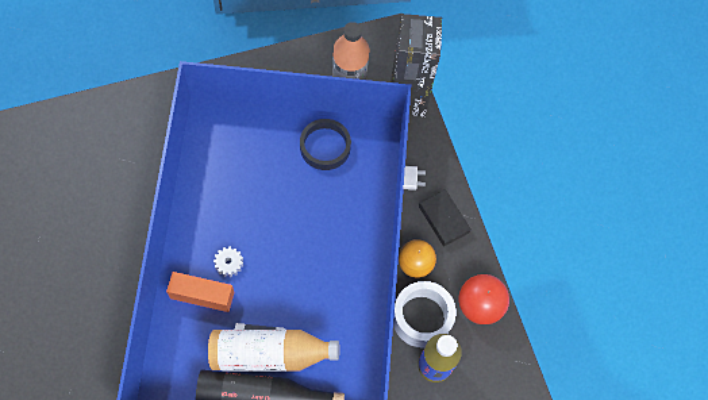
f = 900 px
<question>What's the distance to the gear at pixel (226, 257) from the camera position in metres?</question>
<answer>1.52</answer>
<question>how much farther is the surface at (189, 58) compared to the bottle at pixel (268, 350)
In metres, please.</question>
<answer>1.35</answer>
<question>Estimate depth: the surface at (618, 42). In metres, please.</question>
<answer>2.80</answer>
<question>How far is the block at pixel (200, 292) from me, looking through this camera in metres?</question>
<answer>1.47</answer>
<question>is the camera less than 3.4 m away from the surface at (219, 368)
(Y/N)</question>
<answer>Y.</answer>
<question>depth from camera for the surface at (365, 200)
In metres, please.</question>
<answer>1.59</answer>
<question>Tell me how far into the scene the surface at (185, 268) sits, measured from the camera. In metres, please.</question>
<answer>1.53</answer>
